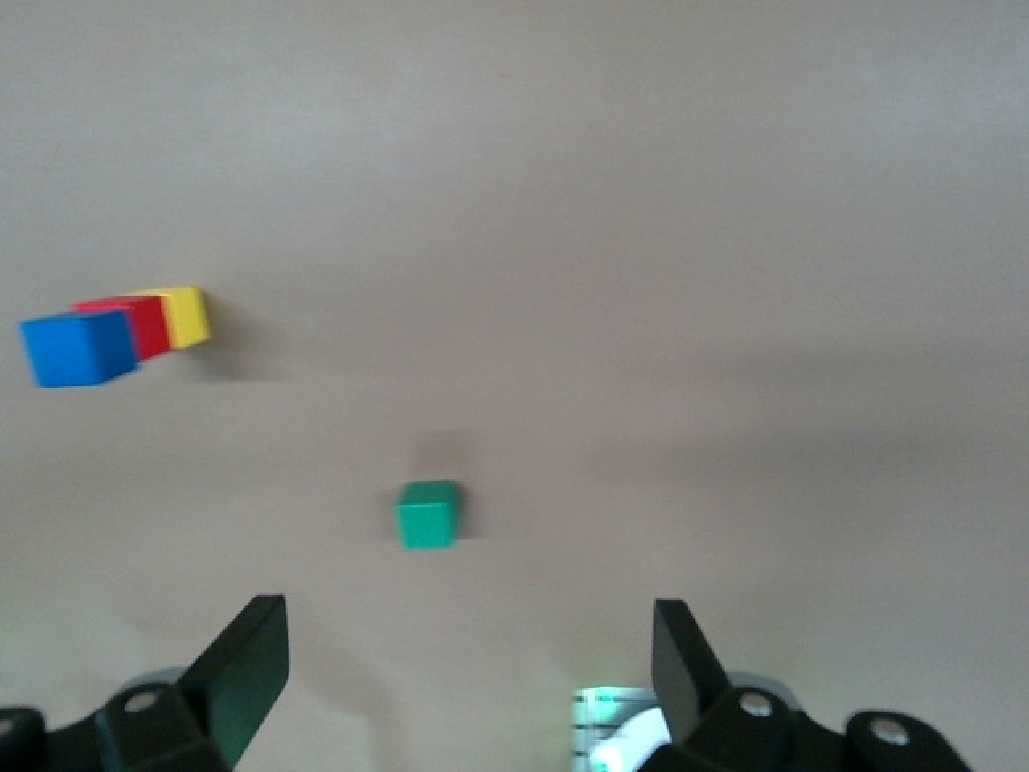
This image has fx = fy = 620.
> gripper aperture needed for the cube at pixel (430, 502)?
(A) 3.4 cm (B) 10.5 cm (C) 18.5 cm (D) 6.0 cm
D
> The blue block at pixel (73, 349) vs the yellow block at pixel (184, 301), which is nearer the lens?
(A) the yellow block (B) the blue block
B
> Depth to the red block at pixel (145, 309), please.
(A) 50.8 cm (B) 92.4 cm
A
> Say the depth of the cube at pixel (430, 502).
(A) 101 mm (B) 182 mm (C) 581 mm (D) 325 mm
C
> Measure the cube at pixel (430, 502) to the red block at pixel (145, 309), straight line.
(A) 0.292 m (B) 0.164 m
A
